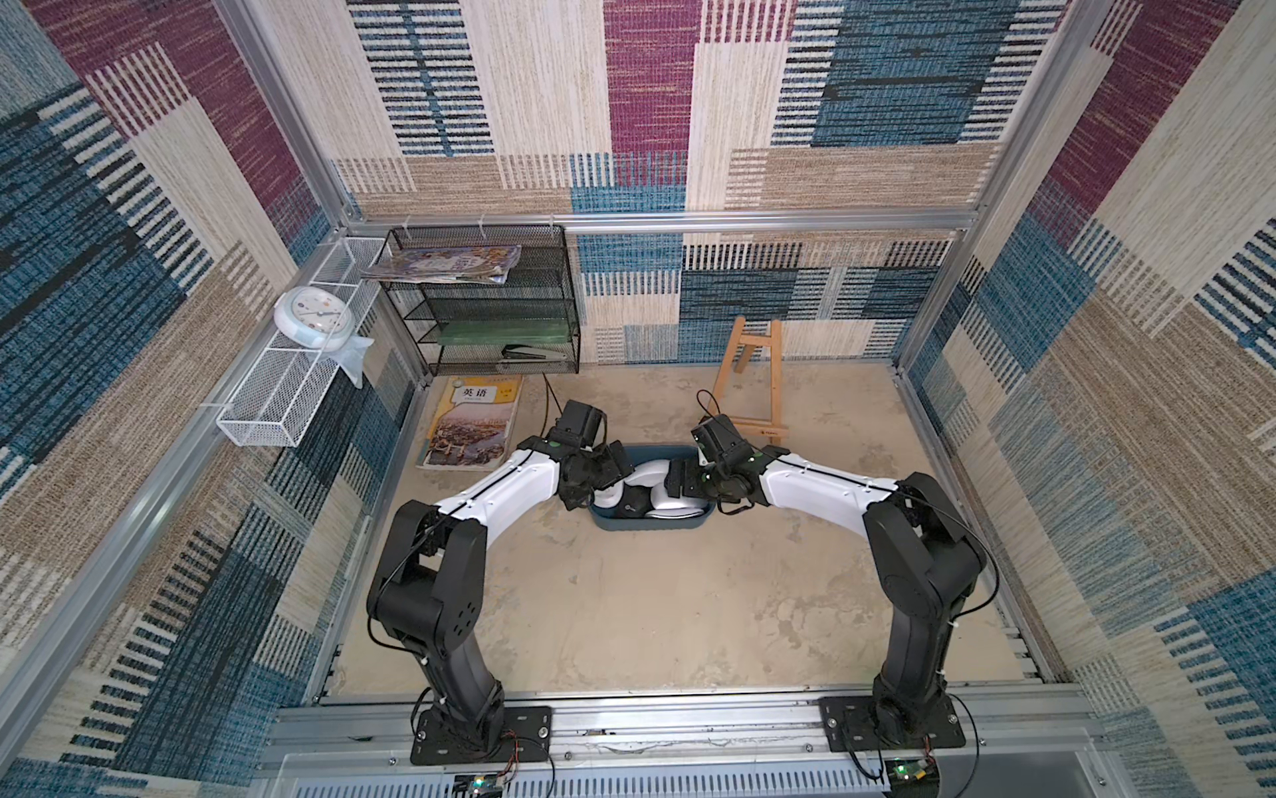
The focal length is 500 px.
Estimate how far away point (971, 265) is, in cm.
100.9
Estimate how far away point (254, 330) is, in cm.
73.9
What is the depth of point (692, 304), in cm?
113.5
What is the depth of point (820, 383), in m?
1.188
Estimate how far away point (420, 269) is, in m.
0.848
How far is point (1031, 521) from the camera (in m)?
0.871
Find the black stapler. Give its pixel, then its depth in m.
(512, 350), 1.120 m
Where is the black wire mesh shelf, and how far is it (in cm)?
(512, 325), 113.2 cm
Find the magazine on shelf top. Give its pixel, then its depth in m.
(432, 265), 0.884 m
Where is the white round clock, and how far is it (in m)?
(319, 318), 0.764 m
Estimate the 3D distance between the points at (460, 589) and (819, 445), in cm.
83.0
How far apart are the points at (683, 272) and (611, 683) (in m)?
0.786
